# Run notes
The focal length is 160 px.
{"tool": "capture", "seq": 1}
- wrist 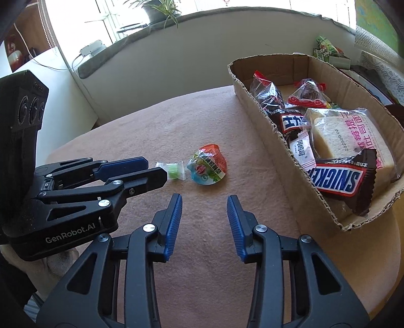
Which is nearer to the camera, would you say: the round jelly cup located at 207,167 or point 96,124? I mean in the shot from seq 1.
round jelly cup located at 207,167

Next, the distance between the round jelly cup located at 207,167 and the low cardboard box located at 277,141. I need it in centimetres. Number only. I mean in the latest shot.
7.5

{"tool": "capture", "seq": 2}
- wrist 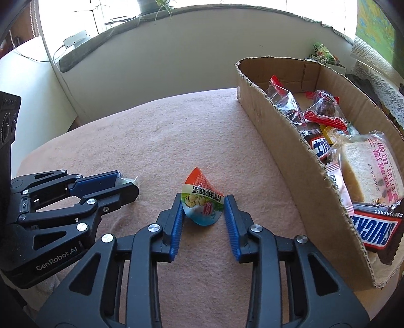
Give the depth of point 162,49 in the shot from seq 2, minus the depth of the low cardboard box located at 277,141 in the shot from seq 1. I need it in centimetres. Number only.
35.8

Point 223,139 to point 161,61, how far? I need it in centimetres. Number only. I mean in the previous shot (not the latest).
55.4

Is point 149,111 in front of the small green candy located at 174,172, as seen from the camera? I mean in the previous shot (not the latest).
no

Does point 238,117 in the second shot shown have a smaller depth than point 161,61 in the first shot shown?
yes

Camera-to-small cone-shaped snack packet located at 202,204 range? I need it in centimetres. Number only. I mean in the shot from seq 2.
10.7

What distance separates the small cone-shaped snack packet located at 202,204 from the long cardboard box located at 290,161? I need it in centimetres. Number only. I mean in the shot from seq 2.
7.3

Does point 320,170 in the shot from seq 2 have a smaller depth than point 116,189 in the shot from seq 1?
yes

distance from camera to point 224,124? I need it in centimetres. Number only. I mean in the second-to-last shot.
21.1

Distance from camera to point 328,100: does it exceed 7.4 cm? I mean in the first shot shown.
yes

